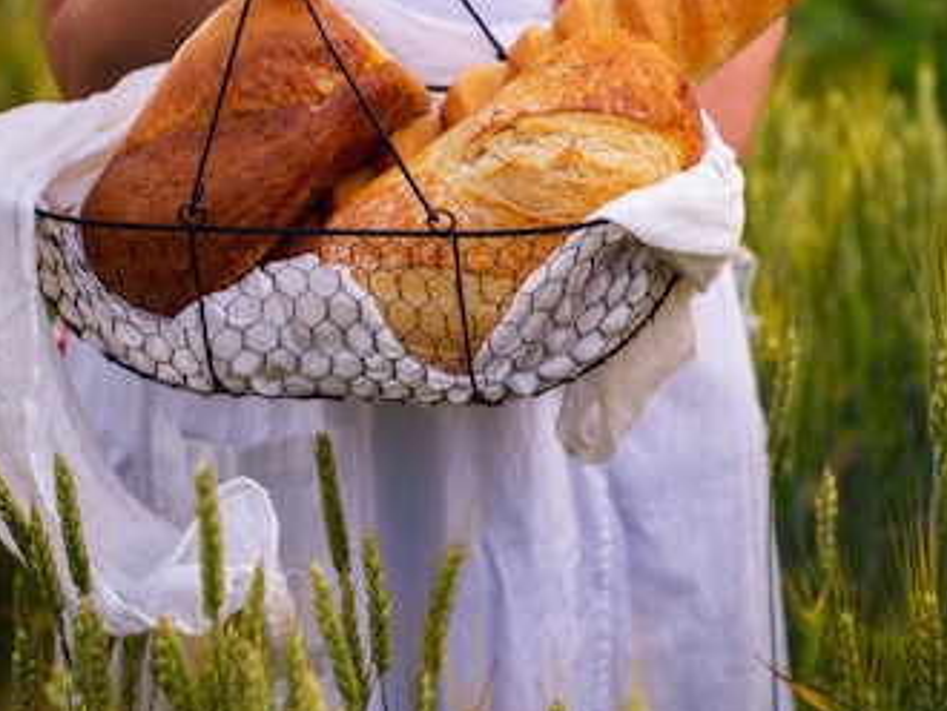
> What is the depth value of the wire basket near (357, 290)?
Estimated at 58.5 in.
